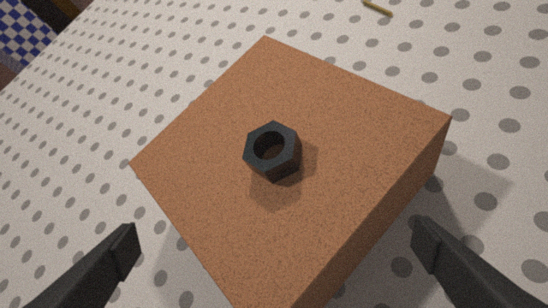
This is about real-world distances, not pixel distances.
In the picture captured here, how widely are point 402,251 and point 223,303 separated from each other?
14.3cm

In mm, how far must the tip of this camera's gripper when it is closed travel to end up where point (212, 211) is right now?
92

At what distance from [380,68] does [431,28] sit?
0.070 meters

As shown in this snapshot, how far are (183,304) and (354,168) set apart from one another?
183 mm

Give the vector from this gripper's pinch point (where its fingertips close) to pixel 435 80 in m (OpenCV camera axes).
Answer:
(0.149, -0.096, 0.165)

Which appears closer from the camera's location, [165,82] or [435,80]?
[435,80]

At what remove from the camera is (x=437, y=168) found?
0.228 m

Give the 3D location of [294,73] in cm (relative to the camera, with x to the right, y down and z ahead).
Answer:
(1.5, -6.2, 22.2)

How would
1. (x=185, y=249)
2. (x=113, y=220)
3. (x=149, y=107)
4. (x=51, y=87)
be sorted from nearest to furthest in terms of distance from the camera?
(x=185, y=249), (x=113, y=220), (x=149, y=107), (x=51, y=87)

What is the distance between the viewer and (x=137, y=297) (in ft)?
0.837

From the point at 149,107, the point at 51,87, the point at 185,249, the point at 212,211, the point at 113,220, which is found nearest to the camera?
the point at 212,211

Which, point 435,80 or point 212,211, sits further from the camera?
point 435,80

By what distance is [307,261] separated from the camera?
0.496 feet

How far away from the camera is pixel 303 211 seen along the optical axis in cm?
16.5

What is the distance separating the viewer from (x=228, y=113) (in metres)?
0.223

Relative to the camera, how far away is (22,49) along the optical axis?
3.515 feet

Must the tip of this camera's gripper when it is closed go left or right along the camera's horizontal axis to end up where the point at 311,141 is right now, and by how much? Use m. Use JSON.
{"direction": "right", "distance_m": 0.024}

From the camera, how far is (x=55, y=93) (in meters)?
0.484

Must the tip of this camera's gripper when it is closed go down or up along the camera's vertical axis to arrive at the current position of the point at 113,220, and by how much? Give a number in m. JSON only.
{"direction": "down", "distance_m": 0.042}

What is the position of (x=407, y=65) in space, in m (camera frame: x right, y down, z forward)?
(0.132, -0.088, 0.286)

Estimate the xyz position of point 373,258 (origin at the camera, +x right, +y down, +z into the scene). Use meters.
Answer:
(0.073, 0.077, 0.211)

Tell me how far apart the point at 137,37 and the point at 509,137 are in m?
0.526

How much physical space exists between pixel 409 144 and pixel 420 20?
215 millimetres

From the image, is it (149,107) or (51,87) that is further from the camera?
(51,87)

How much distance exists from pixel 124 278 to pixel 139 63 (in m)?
0.427

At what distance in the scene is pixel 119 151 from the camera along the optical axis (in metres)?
0.359

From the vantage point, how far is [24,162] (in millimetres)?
412
